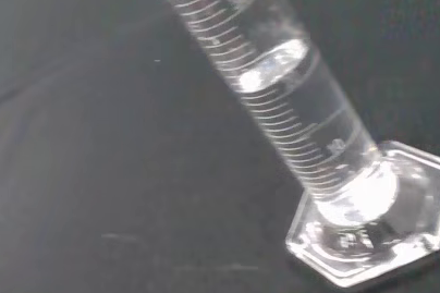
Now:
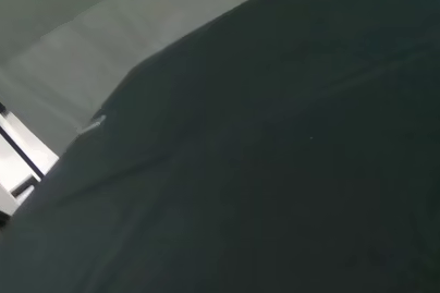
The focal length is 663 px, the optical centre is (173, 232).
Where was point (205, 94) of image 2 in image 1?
[51, 19]
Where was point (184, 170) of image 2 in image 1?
[38, 104]
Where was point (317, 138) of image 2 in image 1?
[163, 59]
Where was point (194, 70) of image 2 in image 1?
out of view
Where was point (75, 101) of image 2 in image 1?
out of view
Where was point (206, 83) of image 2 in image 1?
[51, 7]
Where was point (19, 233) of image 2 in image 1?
out of view
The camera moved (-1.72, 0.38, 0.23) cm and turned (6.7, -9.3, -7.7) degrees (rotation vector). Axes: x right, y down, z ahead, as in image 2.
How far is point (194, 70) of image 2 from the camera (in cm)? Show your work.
Same point in image 1: out of view, so can't triangulate
Depth by eye ≈ 71.6 cm
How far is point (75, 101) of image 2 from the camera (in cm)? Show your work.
Same point in image 1: out of view, so can't triangulate
Depth by eye ≈ 222.8 cm
